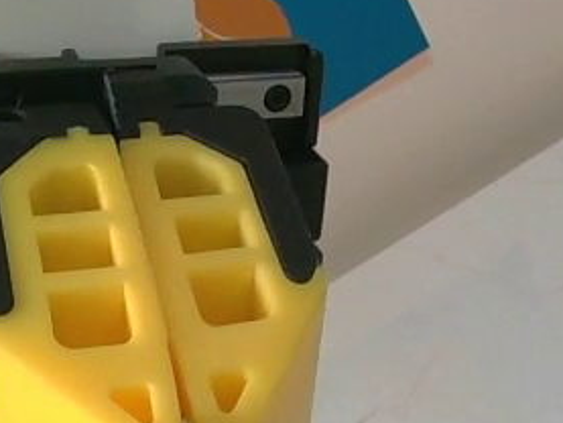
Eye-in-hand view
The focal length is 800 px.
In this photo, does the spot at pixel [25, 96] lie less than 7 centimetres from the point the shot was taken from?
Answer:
no
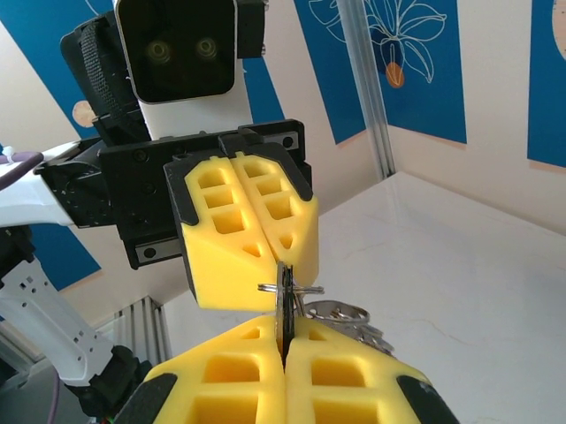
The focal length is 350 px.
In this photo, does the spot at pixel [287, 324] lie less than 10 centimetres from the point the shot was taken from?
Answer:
yes
